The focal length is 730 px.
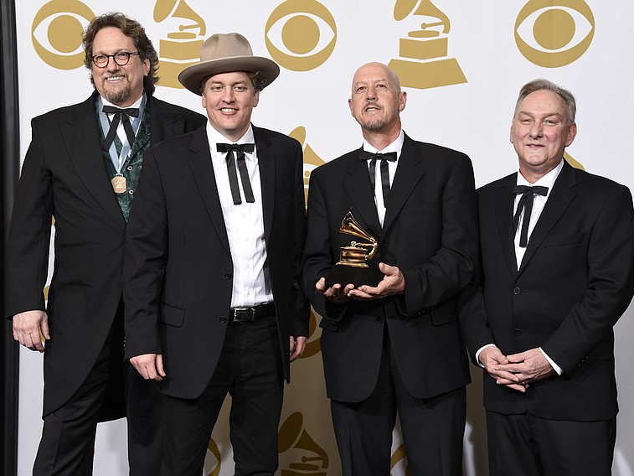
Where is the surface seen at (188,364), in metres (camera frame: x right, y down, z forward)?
(-0.44, 0.44, 2.50)

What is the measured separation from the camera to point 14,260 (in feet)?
9.19

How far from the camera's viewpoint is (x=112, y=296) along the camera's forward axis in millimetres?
2725

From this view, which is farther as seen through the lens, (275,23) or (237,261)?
(275,23)

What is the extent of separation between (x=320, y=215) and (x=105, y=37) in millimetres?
1101

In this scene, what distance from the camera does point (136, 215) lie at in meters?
2.55

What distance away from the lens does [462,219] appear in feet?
8.64

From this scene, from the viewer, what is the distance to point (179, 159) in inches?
101

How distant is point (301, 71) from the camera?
3.82 metres

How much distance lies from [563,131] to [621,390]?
5.52ft

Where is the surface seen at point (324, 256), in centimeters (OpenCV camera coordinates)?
(3, 7, 271)

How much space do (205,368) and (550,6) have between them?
254 cm

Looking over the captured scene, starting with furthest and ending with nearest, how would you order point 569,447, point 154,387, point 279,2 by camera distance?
point 279,2, point 154,387, point 569,447

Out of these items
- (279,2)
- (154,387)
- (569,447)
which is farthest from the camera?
(279,2)

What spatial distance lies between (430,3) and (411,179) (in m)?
1.49

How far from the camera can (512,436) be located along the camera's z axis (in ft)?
8.54

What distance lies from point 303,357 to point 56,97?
1883mm

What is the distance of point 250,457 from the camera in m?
2.69

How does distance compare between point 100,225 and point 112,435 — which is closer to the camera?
point 100,225

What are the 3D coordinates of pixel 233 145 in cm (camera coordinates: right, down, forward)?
(-30, -33, 258)

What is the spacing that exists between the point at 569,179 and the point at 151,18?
2.35 meters

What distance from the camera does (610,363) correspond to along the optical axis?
100 inches

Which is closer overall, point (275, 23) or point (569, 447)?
point (569, 447)
